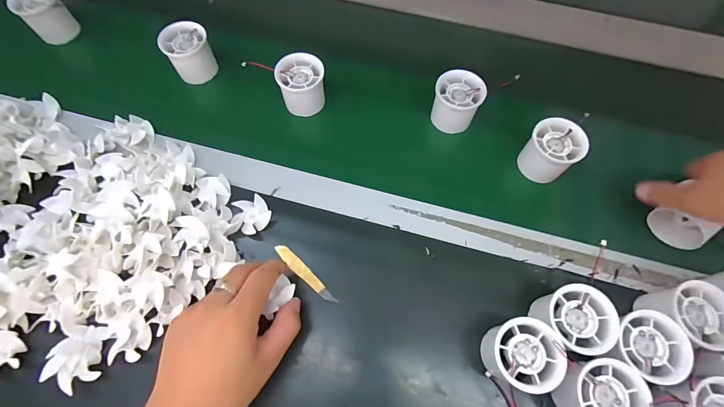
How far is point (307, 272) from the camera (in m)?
0.36
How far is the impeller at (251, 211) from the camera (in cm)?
38.1
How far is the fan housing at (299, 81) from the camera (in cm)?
43.5
